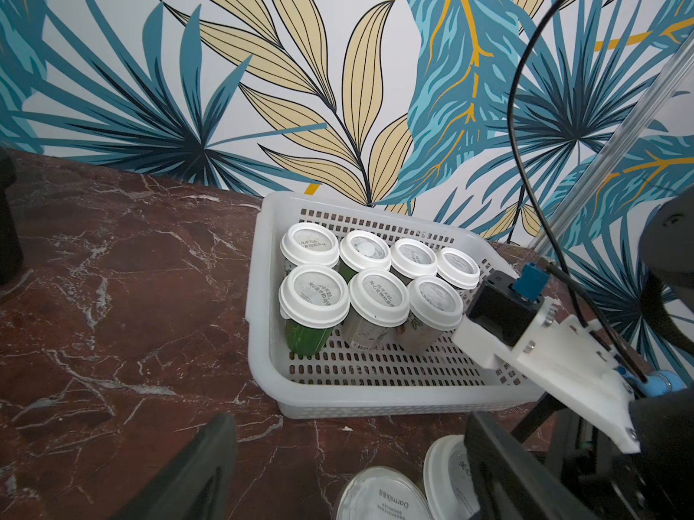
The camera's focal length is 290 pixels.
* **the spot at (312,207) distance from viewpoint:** 390 millimeters
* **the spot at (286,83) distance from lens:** 491 millimeters
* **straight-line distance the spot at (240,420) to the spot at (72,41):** 529 millimeters
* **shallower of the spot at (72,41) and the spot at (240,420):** the spot at (240,420)
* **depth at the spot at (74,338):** 272 millimeters
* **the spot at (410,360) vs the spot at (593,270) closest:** the spot at (410,360)
